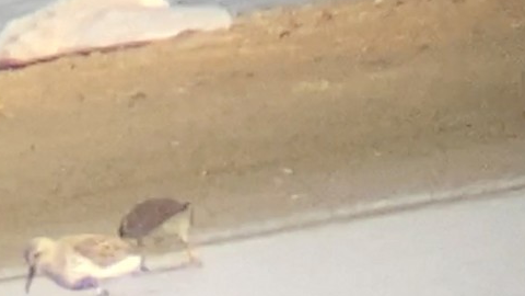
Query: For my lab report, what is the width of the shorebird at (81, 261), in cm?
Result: It's about 7.5 centimetres across.
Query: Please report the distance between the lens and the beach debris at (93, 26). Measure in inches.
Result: Depth: 108.6 inches.
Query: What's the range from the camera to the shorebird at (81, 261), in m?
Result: Maybe 2.680 metres.
